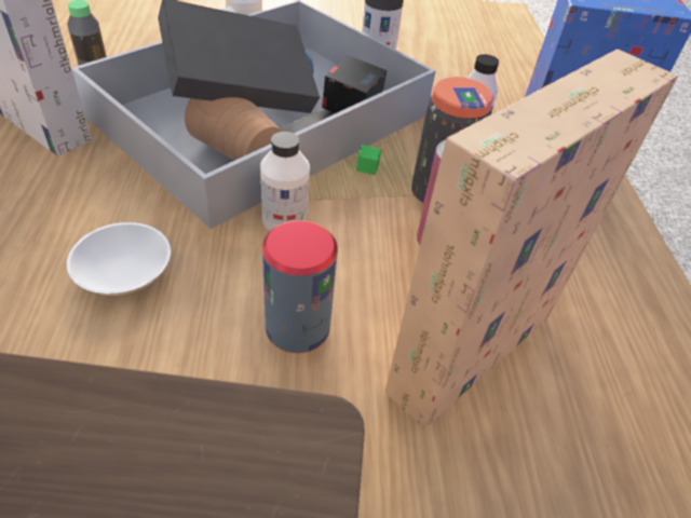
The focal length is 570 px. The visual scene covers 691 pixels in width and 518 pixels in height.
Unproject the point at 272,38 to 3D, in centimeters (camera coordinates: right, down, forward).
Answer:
(-9.9, -29.9, 77.4)

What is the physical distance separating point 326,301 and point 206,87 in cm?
33.4

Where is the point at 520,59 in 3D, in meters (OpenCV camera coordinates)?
(0.319, -0.362, 1.038)

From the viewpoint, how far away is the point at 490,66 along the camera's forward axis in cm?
71.9

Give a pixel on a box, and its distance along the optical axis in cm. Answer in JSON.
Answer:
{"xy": [515, 223], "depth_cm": 35.4}

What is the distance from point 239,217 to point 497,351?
1.117 feet

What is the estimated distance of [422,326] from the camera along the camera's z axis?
442mm

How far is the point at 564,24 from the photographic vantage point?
2.166 feet

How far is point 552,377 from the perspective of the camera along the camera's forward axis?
566 mm

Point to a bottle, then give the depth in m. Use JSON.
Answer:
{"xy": [284, 181], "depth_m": 0.619}

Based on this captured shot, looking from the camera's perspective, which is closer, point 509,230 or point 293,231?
point 509,230

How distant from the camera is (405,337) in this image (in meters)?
0.47

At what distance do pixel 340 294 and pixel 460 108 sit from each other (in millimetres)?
241

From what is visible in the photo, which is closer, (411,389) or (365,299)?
(411,389)

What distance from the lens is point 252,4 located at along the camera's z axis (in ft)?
3.44

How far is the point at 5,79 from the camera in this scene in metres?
0.71

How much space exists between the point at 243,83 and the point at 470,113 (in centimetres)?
28.0

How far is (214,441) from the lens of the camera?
255 millimetres
